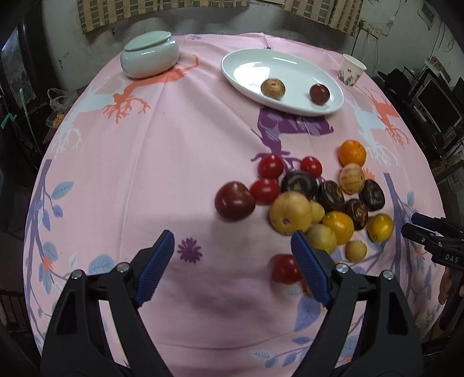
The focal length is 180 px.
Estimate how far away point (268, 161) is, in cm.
19.9
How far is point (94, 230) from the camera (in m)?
0.161
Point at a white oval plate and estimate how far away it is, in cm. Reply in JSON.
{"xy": [247, 67], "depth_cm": 32.7}
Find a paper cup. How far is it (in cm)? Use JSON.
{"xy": [351, 68], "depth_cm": 29.9}
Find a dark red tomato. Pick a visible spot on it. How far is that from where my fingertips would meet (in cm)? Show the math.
Where the fingertips would meet: pixel (231, 231), depth ≈ 13.1 cm
Dark red tomato: pixel (271, 165), depth ≈ 19.8 cm
Ahead = object depth − fingertip depth = 19.8 − 13.1 = 6.7 cm
Right of the fingertips ≈ 4.5 cm
Down from the fingertips ≈ -5.6 cm
Distance = √(ahead² + right² + down²) = √(6.7² + 4.5² + (-5.6)²) = 9.8 cm
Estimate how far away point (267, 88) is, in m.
0.257
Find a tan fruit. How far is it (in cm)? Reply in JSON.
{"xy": [290, 214], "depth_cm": 16.0}
